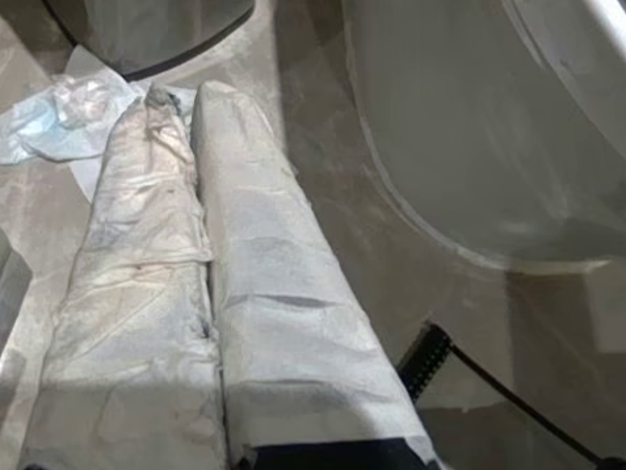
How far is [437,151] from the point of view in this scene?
2.291 feet

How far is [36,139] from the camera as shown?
77.1 centimetres

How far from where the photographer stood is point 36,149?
76.9 centimetres

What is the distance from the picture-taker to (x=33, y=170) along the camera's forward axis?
0.764m

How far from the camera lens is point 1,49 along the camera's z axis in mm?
790

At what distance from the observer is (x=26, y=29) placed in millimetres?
797
